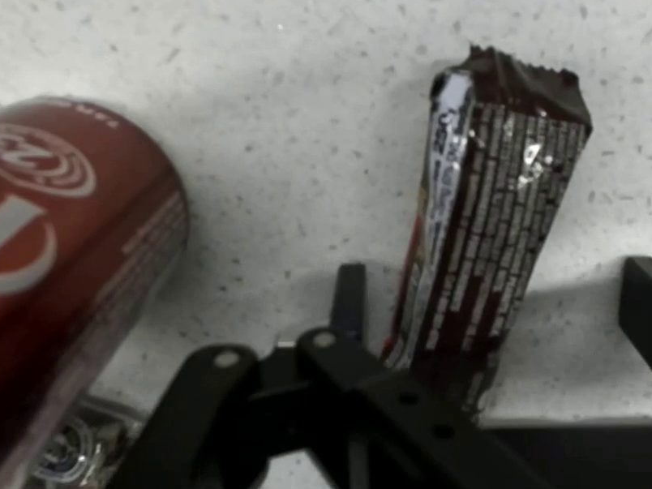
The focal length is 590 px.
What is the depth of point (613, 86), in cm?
14.4
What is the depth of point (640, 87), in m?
0.14
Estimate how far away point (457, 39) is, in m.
0.14
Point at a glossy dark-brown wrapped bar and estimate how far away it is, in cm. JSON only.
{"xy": [495, 225], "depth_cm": 12.8}
